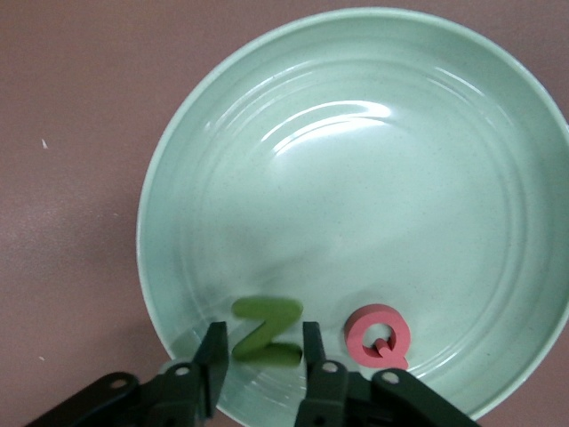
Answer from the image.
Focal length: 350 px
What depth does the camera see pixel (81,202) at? 16.7cm
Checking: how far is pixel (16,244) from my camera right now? 16.9cm
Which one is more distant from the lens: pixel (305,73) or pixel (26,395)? Pixel (26,395)
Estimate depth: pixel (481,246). 17.2cm
